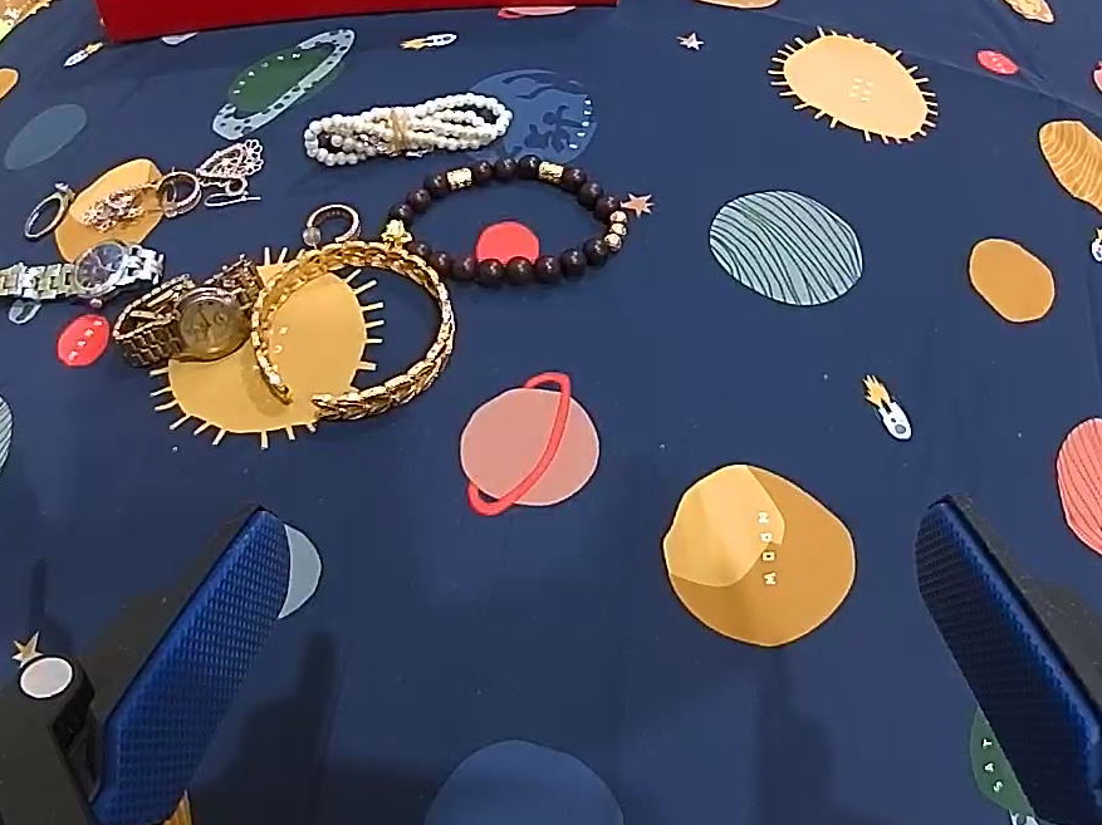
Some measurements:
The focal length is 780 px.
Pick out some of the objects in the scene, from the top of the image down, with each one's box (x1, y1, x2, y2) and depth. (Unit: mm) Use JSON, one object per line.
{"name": "white pearl bracelet", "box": [304, 93, 513, 167], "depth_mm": 263}
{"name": "dark beaded bracelet", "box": [388, 154, 630, 289], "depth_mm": 226}
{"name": "ring", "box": [155, 170, 204, 218], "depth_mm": 241}
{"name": "gold bangle", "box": [251, 239, 455, 421], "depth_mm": 192}
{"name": "gold wristwatch", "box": [113, 259, 261, 368], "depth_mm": 194}

